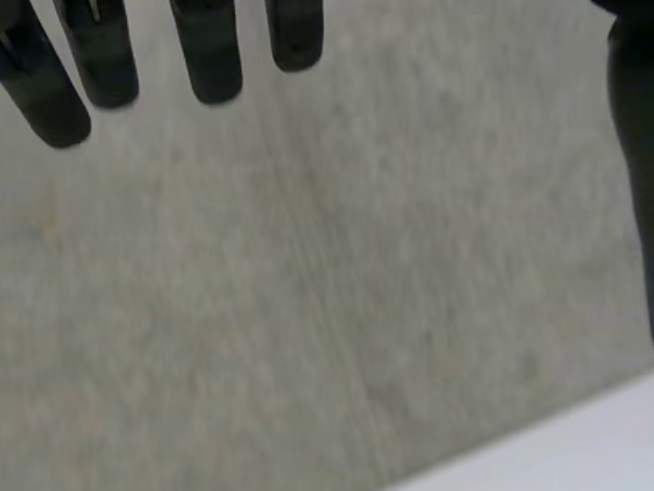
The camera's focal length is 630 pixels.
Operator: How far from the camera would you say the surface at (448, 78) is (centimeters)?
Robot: Roughly 74.2 centimeters.
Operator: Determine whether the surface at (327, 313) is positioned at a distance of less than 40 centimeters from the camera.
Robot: No.
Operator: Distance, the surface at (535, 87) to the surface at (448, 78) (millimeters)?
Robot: Roughly 112 millimeters.
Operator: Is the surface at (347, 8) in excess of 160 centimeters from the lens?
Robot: No.
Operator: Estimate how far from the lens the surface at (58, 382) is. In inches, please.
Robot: Roughly 24.5 inches.
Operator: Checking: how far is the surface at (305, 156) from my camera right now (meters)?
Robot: Roughly 0.696 meters.
